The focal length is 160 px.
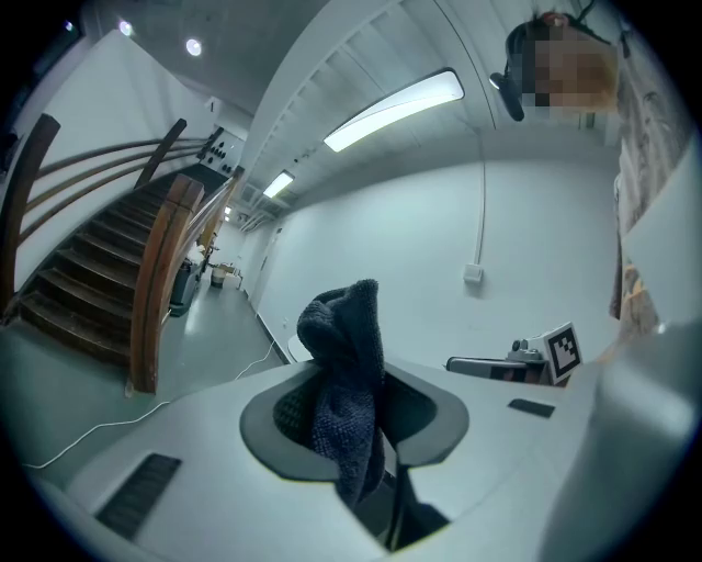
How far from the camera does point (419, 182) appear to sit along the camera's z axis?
118.5 centimetres

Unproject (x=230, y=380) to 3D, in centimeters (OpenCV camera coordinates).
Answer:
(-98.1, 83.2, 104.8)

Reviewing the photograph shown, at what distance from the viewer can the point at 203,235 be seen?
1.903 meters

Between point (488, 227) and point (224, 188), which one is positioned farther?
point (224, 188)

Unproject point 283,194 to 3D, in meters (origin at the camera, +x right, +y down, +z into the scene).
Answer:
(-1.430, -1.784, 3.142)

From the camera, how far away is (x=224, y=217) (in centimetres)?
416.9

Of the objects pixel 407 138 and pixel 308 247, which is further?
pixel 308 247

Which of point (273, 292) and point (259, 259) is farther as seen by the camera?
point (259, 259)

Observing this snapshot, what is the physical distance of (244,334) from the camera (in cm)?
193.7

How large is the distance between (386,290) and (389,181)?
1.074 metres

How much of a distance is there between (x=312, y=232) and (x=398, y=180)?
4.288 feet

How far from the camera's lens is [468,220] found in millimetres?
843

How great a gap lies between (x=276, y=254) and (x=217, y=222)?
1173mm

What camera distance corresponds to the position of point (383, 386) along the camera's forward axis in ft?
0.262

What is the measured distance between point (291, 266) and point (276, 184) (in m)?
1.324

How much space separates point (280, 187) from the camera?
2.313 meters

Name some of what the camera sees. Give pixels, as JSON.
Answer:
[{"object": "wooden staircase", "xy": [111, 274]}]

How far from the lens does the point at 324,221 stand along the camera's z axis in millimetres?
2053
